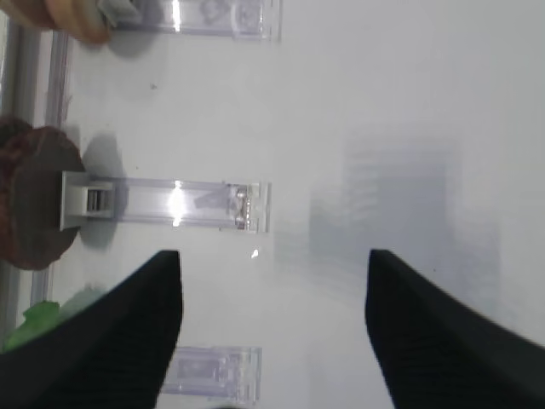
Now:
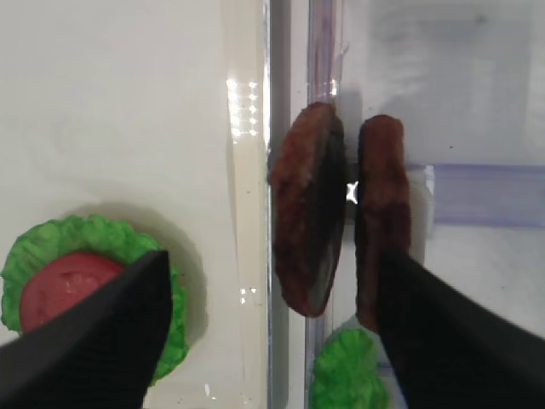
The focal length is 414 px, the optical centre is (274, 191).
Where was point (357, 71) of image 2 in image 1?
[77, 113]
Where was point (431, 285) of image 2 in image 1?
on the gripper
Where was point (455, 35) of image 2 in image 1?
[138, 97]
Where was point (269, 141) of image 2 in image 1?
hidden
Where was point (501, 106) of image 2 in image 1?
[168, 143]
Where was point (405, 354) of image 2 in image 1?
on the gripper
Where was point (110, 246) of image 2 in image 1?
out of view
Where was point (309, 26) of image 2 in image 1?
[47, 83]
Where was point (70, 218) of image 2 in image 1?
out of view
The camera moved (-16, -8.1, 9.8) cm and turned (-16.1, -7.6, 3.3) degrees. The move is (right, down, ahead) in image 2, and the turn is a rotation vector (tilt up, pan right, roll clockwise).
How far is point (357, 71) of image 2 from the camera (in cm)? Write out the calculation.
In image 1: (77, 113)
Lens distortion: small
With the camera's turn undone = (77, 113) rotated by (16.1, 7.6, -3.3) degrees = (119, 1)
Shift in x = 119 − 357 = -238 px
Pixels from centre = 119 − 274 = -155 px
Depth = (focal length × move right − pixels from centre × move ahead) ÷ shift = (414 × (-16) − (-155) × 9.8) ÷ (-238) = (-6624 − (-1519)) ÷ (-238) = -5105 ÷ (-238) = 21.4 cm
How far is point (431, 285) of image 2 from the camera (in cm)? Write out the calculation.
In image 1: it moves with the camera, so can't triangulate
Estimated depth ≈ 9.6 cm
